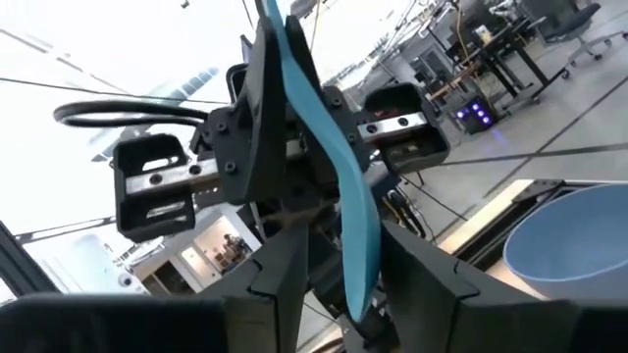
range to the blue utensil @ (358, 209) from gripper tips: 1.6 cm
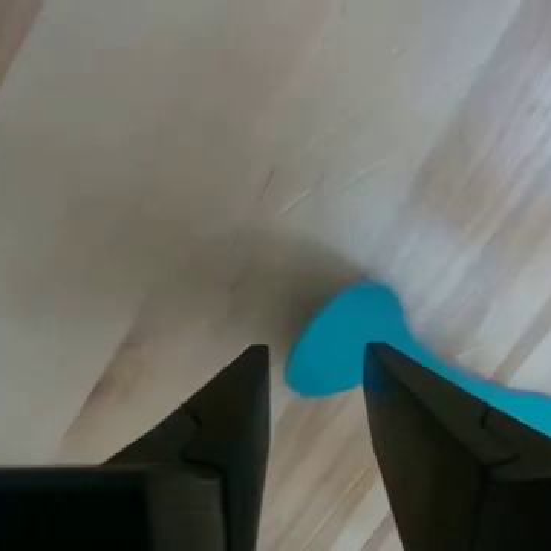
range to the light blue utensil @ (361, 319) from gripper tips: 3.6 cm
